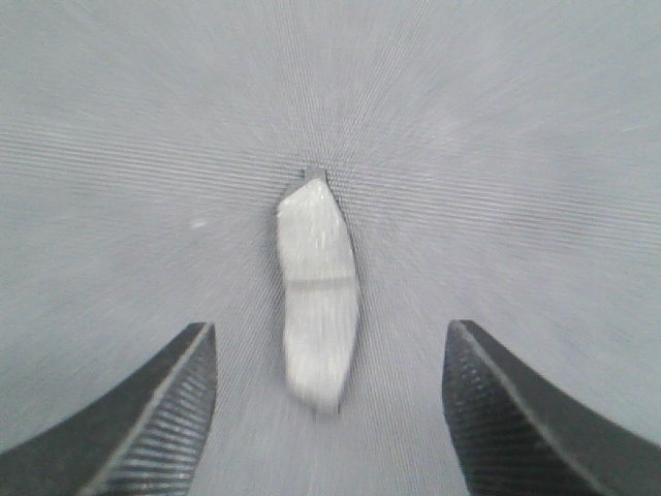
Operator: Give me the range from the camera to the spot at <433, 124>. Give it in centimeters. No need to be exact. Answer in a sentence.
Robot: In this image, the depth of the spot at <433, 124> is roughly 27 cm.
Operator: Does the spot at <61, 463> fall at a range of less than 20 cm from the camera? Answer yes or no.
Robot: yes
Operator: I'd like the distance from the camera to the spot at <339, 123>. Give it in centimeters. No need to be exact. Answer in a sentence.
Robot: Along the camera's viewing axis, the spot at <339, 123> is 27 cm out.
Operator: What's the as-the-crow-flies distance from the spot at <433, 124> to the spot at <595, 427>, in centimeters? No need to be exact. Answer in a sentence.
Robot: In the real scene, the spot at <433, 124> and the spot at <595, 427> are separated by 21 cm, point to point.
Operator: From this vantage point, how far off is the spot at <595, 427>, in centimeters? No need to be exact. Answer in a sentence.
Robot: Looking through the camera, the spot at <595, 427> is about 8 cm away.
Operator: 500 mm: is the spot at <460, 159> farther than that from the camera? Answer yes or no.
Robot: no
